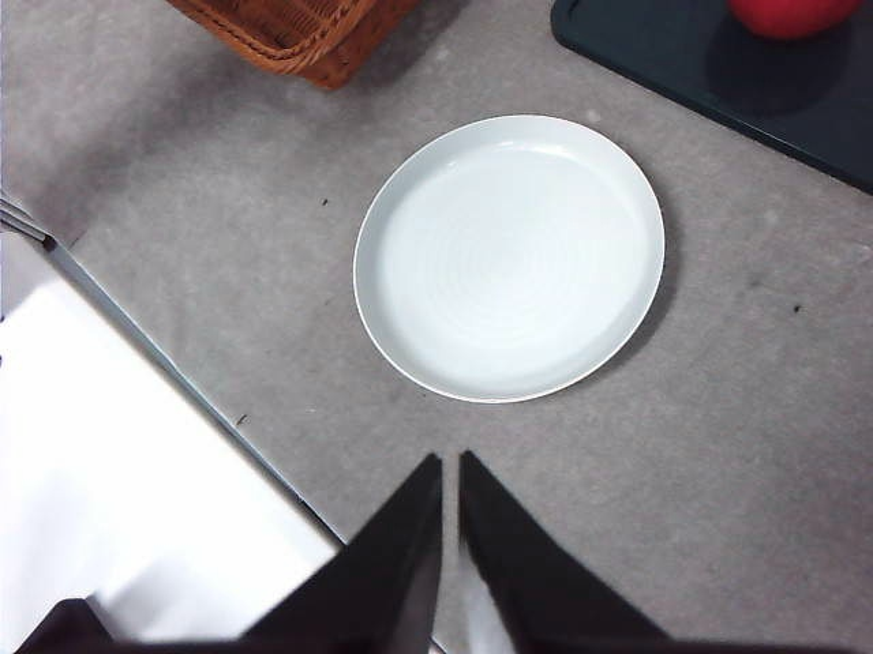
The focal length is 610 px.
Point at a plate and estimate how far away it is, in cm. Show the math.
Pixel: (509, 256)
Opposite edges: (353, 258), (663, 258)
Size in the image = 663 - 353 = 310 px
Real size ≈ 18.4 cm
Distance from the camera = focal length * real size / size in the image = 610 * 18.4 / 310 = 36.2 cm
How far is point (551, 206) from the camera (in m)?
0.377
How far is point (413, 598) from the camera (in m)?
0.086
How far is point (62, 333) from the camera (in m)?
0.458
